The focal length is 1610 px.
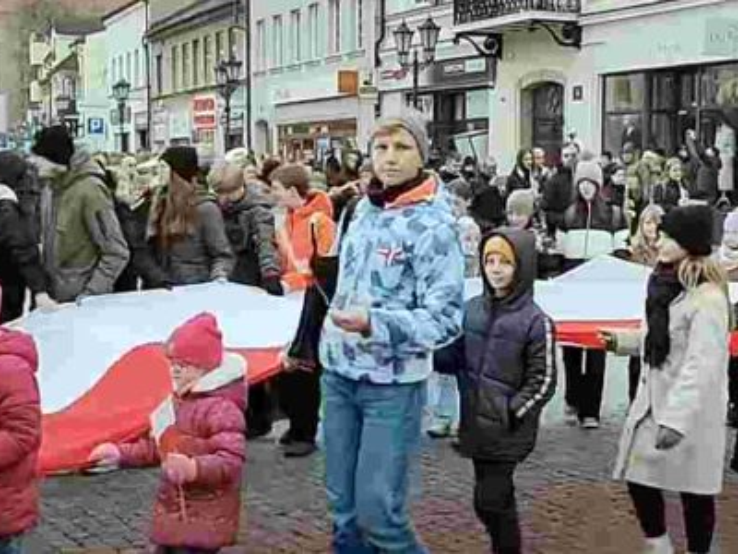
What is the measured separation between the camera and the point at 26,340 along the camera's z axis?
17.9 feet

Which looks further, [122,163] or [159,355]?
[122,163]

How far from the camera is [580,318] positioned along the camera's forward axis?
9.31 m

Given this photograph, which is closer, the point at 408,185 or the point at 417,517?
the point at 408,185

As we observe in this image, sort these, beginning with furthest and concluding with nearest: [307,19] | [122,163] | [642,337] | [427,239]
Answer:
1. [307,19]
2. [122,163]
3. [642,337]
4. [427,239]

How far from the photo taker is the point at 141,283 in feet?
33.6

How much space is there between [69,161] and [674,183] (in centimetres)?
1677

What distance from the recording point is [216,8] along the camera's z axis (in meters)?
62.3

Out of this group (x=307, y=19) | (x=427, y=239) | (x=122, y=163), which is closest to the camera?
(x=427, y=239)

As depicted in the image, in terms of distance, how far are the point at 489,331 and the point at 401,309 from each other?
0.80m

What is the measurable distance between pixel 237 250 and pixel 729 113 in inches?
831

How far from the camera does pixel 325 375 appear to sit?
19.4ft

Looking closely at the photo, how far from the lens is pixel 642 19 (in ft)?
106

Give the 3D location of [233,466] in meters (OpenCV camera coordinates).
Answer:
(-0.49, 0.68, 5.78)

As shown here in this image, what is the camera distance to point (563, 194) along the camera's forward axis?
17.9m

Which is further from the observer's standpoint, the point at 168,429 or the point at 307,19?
the point at 307,19

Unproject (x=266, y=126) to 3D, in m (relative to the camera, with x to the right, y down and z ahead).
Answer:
(-3.57, -5.25, 56.20)

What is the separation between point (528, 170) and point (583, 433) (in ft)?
44.3

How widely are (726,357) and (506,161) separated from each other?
31184 millimetres

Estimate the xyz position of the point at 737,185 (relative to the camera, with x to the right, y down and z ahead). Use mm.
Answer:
(6748, -1674, 29578)

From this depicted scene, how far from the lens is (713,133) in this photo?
99.3 feet

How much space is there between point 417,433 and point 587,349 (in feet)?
15.1

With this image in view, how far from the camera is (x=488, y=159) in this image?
125 feet
